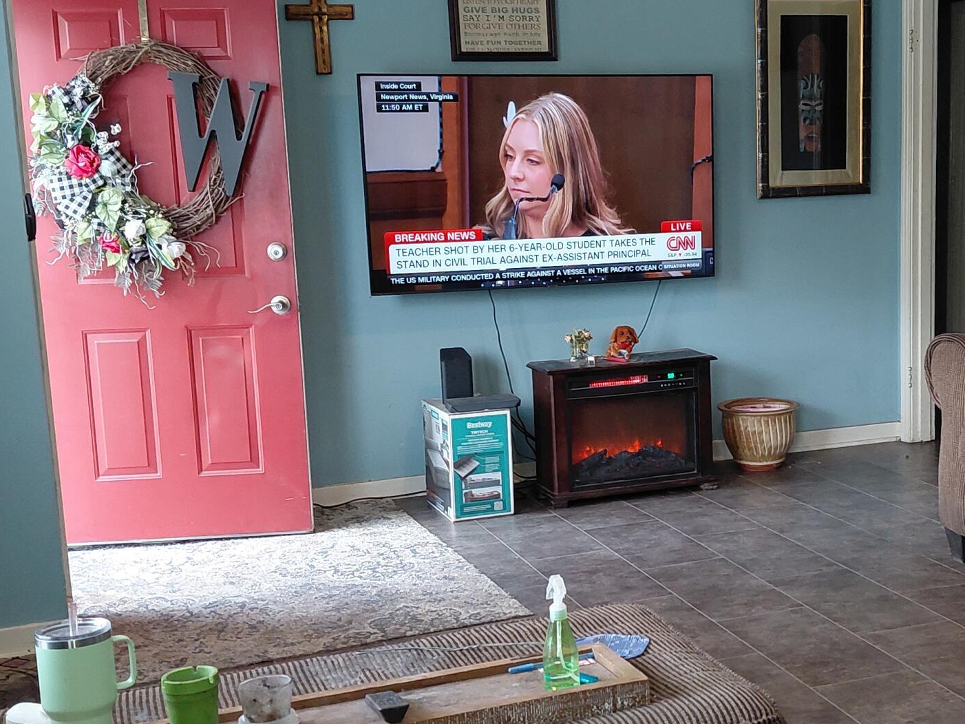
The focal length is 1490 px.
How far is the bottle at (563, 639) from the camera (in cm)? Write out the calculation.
Edges: (559, 574), (559, 690)
Actual span ≈ 19.5 cm
Span in pixels = 690 - 574 = 116 px
Depth = focal length × actual span / span in pixels = 1490 × 19.5 / 116 = 250.5 cm
